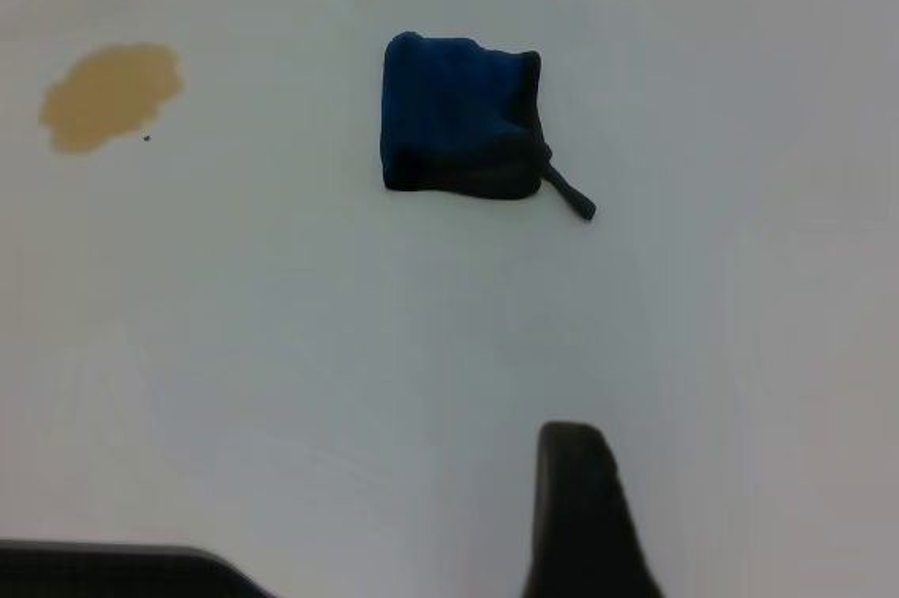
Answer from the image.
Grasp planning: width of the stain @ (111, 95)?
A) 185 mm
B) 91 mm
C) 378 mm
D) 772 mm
B)

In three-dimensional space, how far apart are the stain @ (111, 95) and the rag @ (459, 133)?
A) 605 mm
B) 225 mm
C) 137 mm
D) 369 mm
B)

